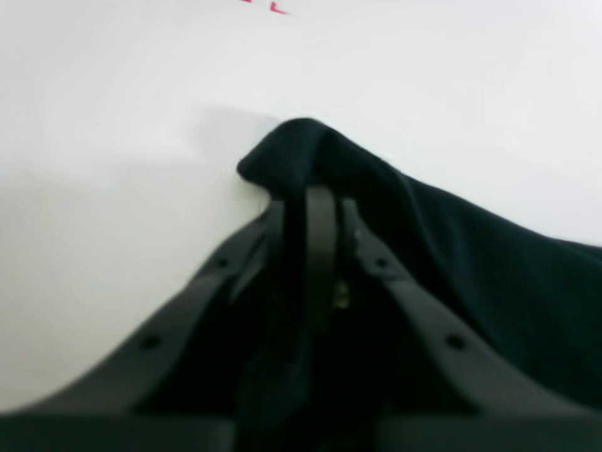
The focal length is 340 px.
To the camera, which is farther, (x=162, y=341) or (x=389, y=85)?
(x=389, y=85)

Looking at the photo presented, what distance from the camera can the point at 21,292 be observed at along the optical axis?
0.405 ft

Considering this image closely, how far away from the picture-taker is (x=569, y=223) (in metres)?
0.121

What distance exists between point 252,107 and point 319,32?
3.7cm

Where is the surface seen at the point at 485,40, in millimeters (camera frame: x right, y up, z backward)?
(68, 69, -125)

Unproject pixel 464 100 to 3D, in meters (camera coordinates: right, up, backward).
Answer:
(0.060, 0.046, -0.123)

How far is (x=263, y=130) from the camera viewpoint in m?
0.126

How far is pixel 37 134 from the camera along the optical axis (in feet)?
0.420

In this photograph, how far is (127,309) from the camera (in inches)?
4.81

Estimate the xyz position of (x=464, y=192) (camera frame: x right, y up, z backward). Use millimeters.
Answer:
(58, 12, -121)

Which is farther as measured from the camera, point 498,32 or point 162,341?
point 498,32

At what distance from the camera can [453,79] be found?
12.3 cm

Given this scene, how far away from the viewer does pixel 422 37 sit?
0.124 meters

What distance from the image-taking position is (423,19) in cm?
12.5

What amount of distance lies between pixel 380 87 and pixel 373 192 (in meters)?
0.039

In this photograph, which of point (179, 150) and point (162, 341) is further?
point (179, 150)

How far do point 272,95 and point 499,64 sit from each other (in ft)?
0.277

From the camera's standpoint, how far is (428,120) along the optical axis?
12.3cm

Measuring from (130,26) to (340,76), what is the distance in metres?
0.082

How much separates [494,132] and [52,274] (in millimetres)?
168
